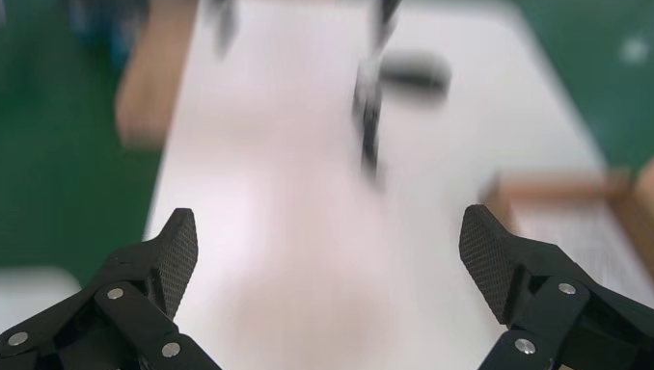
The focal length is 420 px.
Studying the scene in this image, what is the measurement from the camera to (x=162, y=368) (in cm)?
7.4

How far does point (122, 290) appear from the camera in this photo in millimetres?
96

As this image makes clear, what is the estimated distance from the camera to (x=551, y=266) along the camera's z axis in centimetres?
11.2

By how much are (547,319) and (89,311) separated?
0.10 metres

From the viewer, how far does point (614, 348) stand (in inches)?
3.73

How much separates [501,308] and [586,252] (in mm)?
460

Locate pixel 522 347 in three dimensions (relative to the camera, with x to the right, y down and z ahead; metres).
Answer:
(0.037, 0.031, 0.082)

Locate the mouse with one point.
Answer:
(414, 72)

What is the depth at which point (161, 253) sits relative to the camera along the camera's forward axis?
11.4 cm

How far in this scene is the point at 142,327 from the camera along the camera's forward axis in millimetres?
85

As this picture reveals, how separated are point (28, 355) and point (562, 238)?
0.55 m

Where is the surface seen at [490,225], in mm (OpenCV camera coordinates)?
(50, 13, 131)

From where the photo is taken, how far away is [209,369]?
0.244 feet

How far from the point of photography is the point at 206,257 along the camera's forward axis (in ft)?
1.45
